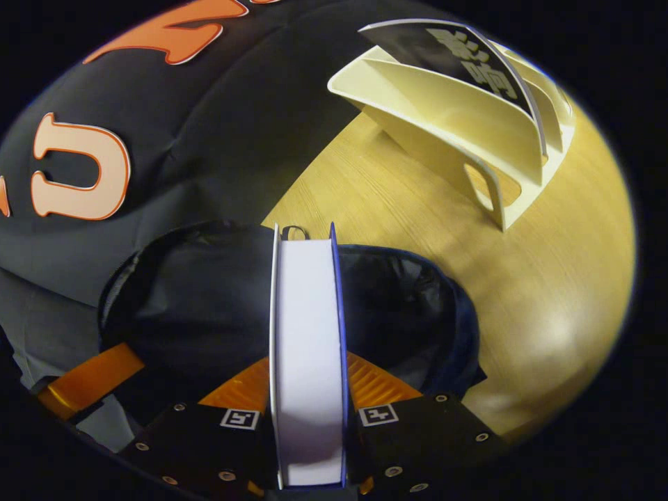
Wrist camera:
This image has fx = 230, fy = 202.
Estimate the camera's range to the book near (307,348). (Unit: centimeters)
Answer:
That's 10.6 cm.
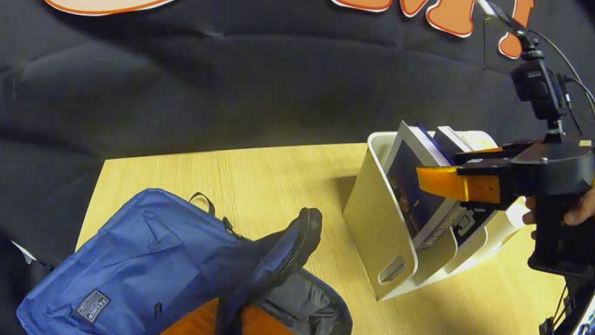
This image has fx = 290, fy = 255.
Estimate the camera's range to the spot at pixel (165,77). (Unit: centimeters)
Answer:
That's 42.6 cm.
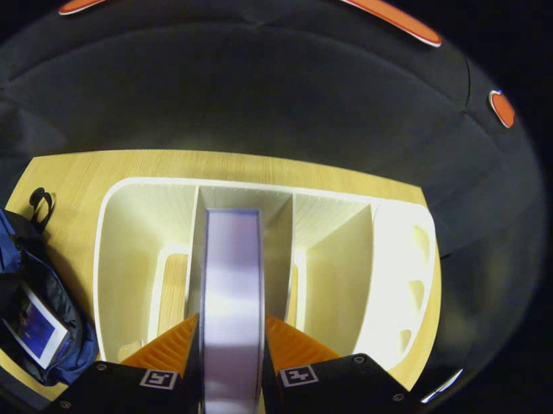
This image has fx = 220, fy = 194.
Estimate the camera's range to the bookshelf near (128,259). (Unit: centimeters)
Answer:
That's 19.9 cm.
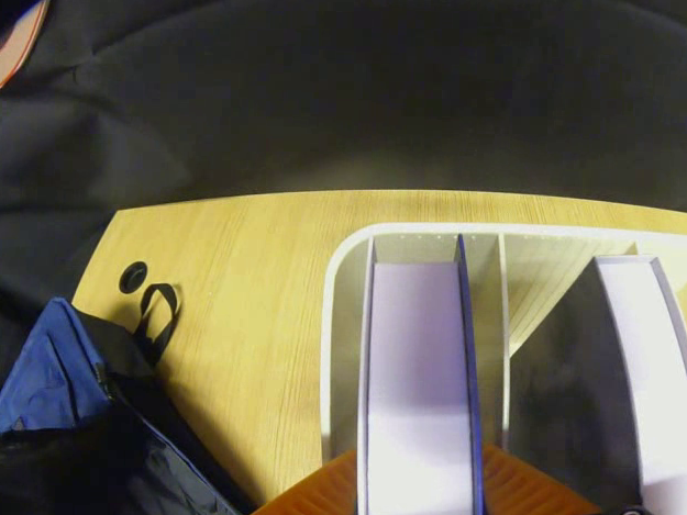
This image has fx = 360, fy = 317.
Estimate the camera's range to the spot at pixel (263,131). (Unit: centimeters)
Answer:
That's 32.2 cm.
